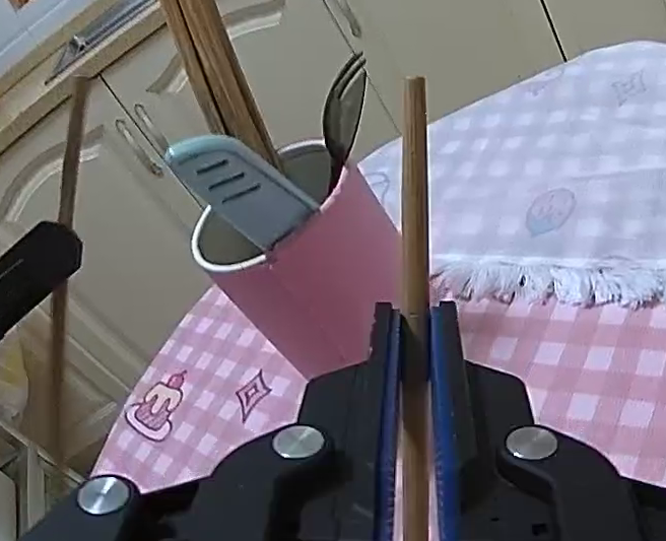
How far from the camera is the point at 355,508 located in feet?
0.251

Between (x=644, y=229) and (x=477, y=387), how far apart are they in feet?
0.746

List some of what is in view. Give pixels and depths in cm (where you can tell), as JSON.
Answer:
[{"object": "light blue handle", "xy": [239, 190]}, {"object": "pink cup", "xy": [310, 291], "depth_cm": 24.8}]

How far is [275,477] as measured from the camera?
0.258ft

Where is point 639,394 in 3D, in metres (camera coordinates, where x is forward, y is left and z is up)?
(0.234, -0.123, -0.055)

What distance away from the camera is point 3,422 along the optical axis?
1.106 m

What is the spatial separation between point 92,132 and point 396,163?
0.860 m

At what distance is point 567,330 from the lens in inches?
10.83

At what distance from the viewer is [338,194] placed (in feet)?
0.810

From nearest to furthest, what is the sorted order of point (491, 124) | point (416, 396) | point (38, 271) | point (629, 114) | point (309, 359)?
point (416, 396)
point (38, 271)
point (309, 359)
point (629, 114)
point (491, 124)

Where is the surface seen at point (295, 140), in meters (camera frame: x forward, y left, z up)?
(1.251, 0.077, 0.261)

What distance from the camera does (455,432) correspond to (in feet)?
0.280

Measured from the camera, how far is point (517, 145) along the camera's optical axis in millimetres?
380

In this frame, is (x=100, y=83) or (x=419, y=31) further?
(x=419, y=31)

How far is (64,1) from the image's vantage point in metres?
1.481

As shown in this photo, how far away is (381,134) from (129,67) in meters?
0.542

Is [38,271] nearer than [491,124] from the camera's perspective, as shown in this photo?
Yes
